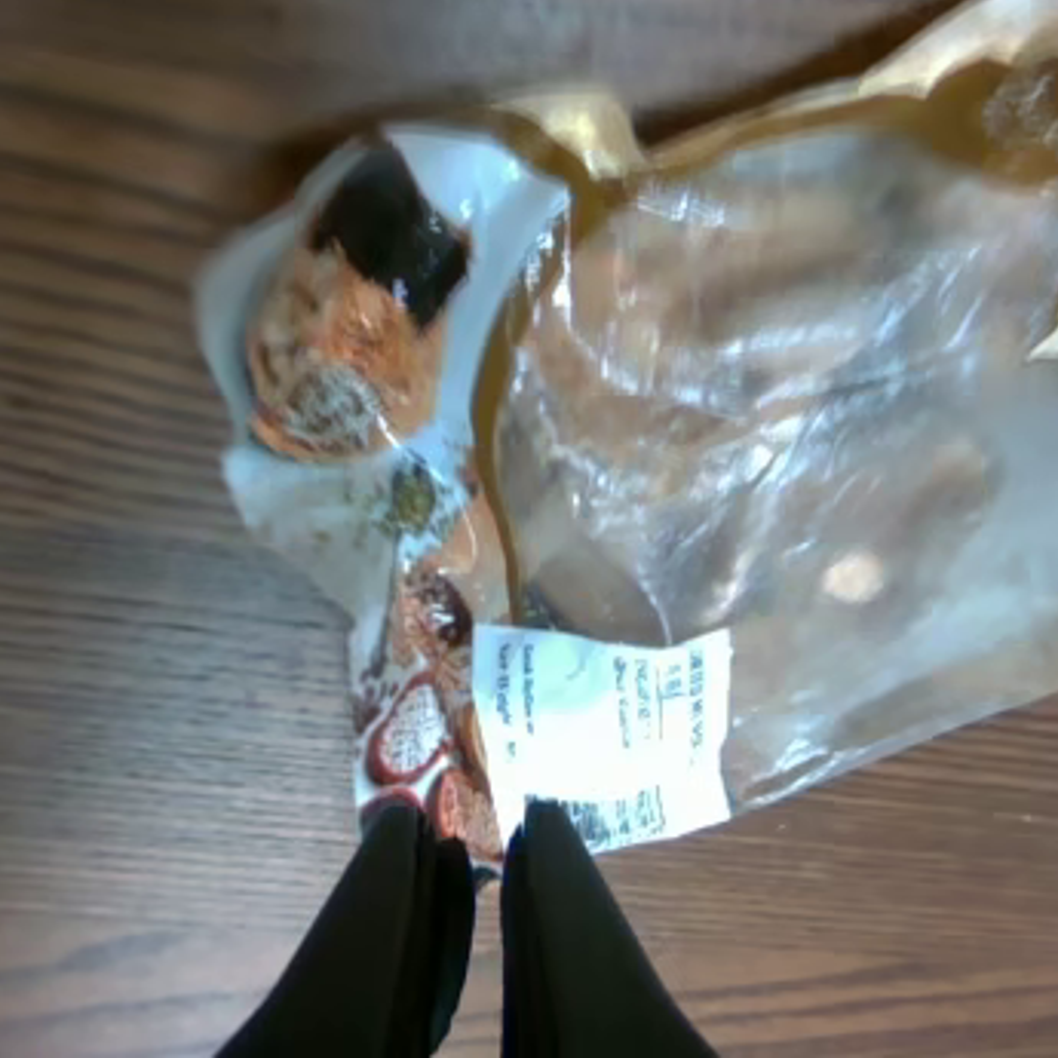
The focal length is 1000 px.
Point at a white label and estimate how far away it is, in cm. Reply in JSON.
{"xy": [602, 716], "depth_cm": 15.2}
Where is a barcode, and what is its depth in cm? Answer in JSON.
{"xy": [621, 823], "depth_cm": 16.2}
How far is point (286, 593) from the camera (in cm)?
17.6
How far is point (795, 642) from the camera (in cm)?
15.4
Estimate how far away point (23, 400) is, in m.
0.16
